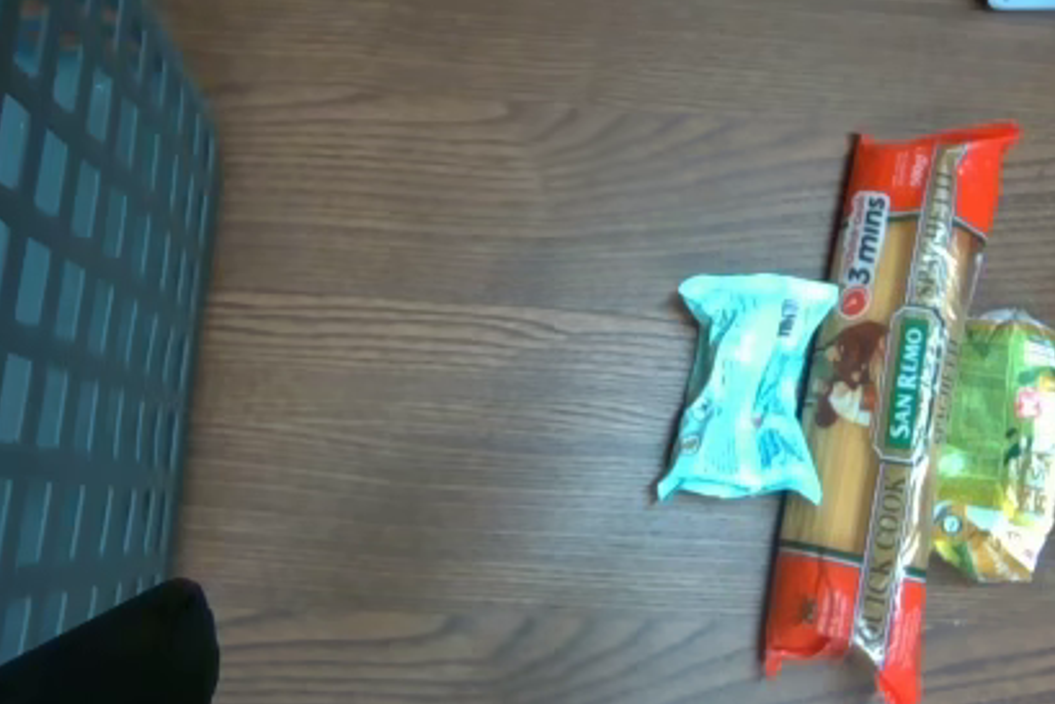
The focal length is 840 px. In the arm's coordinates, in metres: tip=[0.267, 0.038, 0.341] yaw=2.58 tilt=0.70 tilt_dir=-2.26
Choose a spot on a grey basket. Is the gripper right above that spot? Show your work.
Grey basket: at (14, 161)
Spot straight below the gripper: (568, 558)
Gap right in the image ≈ -0.177 m
Gap up in the image ≈ 0.120 m
Image right, in the arm's axes = (cos(yaw), sin(yaw)) = (cos(2.58), sin(2.58)) = (-0.846, 0.533)
Image up, in the arm's axes = (-sin(yaw), cos(yaw)) = (-0.533, -0.846)
Move = gap right × image right + gap up × image up = -0.177 × (-0.846, 0.533) + 0.120 × (-0.533, -0.846) = (0.086, -0.196) m
Target = tip + move = (0.267, 0.038) + (0.086, -0.196) = (0.353, -0.158) m
Distance to move = √(0.086² + (-0.196)²) = 0.214 m
Lined up (within 0.02 m)? 0.214 ≥ 0.02, so no
